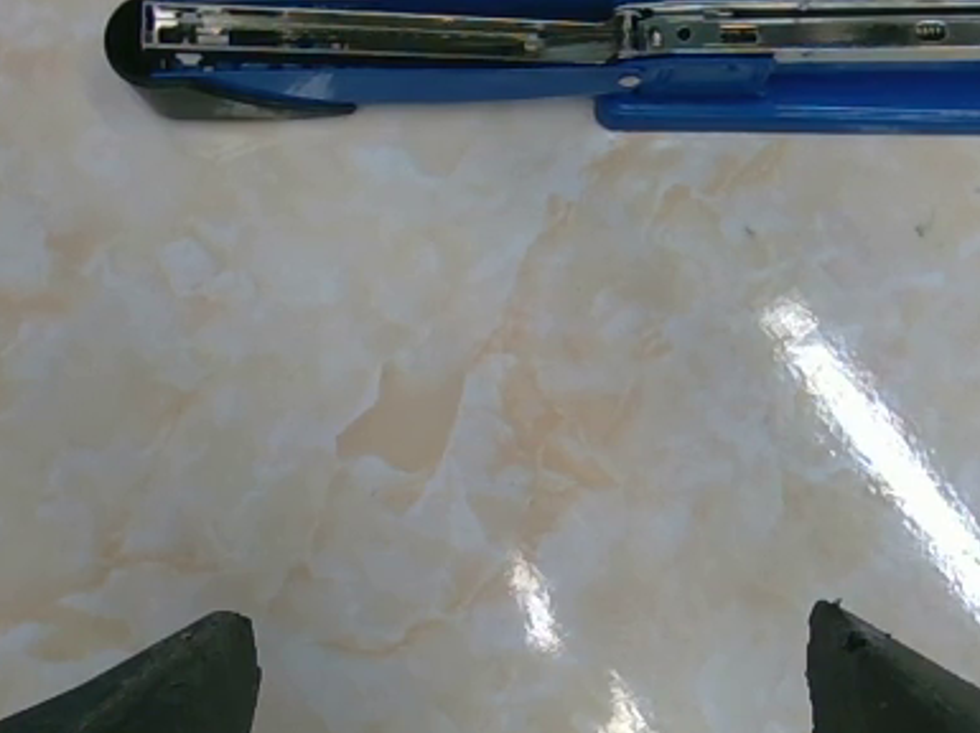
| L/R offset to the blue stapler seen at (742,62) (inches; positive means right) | 2.3 |
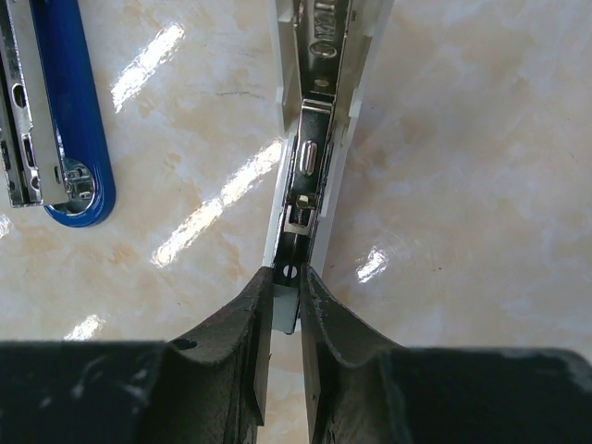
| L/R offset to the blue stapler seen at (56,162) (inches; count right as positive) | -4.1 |
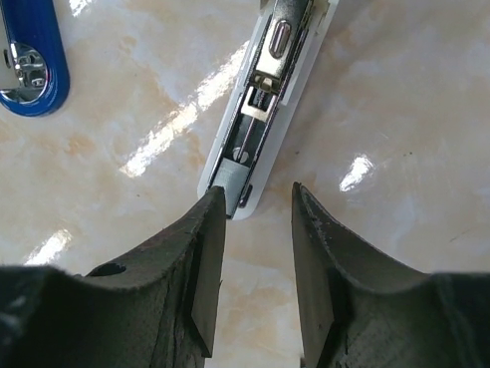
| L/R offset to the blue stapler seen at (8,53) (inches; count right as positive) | -4.3 |
